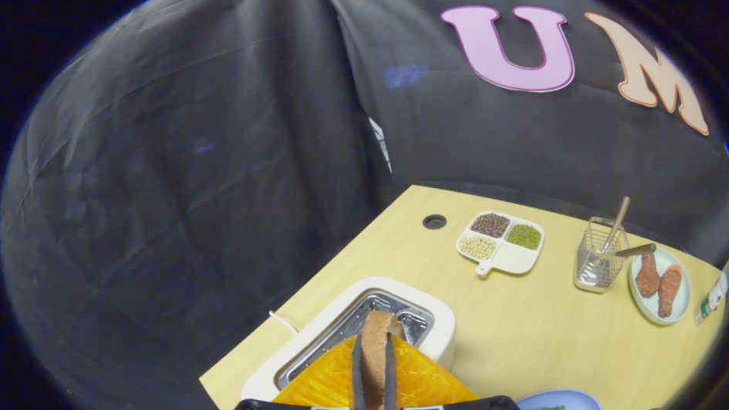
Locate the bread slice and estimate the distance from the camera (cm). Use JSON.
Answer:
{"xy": [378, 340], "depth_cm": 12.3}

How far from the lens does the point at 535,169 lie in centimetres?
55.0

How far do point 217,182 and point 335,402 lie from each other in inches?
23.18

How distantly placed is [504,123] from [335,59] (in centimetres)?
52.0

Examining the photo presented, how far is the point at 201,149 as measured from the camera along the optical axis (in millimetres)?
486

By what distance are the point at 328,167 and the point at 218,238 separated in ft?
1.24

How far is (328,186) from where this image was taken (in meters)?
0.75

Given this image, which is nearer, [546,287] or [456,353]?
[456,353]

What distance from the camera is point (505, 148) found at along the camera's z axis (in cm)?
57.5

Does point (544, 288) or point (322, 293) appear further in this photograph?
point (322, 293)

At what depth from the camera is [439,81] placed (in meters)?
0.58

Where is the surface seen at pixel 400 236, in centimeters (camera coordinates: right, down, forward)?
(7.8, 7.7, 54.6)

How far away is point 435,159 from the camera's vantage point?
71.8 cm

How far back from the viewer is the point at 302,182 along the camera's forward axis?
26.96 inches

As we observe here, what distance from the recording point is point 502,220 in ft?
1.57

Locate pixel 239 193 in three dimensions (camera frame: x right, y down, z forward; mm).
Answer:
(-304, -43, 569)

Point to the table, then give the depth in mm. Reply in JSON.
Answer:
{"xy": [534, 340], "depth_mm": 256}

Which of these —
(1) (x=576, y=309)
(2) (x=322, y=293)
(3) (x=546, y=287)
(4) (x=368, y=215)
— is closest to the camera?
(1) (x=576, y=309)

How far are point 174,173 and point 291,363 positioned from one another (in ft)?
1.72

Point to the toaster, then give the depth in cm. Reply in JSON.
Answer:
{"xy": [444, 317], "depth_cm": 17.8}
